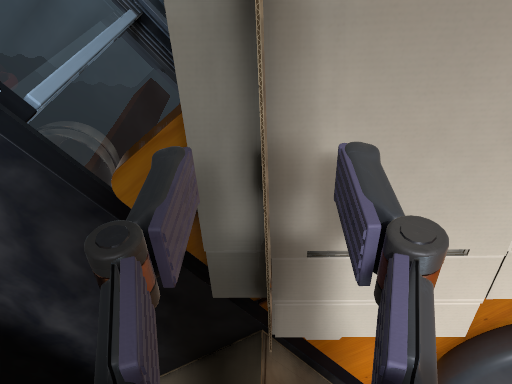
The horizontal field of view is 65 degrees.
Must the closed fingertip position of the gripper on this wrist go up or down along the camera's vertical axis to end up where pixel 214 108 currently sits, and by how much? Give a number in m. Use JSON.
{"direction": "up", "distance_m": 0.044}

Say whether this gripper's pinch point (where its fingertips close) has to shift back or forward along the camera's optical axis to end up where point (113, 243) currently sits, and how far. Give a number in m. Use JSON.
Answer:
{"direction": "back", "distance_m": 0.036}

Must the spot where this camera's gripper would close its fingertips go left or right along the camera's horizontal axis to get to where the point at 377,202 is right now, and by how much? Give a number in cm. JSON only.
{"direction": "right", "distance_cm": 3.0}

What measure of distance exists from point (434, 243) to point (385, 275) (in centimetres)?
1.4

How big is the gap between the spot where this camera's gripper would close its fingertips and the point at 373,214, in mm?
41

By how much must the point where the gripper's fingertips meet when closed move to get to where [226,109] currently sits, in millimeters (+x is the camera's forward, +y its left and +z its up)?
(71, 19, 44)

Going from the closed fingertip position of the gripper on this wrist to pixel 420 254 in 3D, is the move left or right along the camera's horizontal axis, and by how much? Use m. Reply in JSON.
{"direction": "right", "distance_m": 0.036}

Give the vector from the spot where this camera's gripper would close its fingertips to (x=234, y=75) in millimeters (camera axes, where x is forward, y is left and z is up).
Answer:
(60, 14, 58)

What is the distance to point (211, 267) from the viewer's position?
280 mm

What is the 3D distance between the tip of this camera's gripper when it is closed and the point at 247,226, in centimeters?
12.2

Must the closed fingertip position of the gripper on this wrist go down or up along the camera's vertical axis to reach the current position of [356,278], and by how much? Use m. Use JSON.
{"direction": "down", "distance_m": 0.025}

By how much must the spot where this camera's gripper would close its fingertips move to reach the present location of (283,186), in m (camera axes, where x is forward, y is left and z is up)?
(0.098, -0.013, 0.004)

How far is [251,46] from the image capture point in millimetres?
188

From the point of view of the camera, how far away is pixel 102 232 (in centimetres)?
10.3

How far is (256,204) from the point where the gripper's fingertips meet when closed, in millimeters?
109

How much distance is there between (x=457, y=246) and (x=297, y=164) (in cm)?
12.4

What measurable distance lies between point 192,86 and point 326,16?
0.236ft

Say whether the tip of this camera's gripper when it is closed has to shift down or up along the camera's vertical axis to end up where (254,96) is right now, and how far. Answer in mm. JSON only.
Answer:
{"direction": "up", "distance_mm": 49}

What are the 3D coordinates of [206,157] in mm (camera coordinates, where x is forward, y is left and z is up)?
(226, 28, 20)

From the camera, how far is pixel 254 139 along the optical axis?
8.58 inches
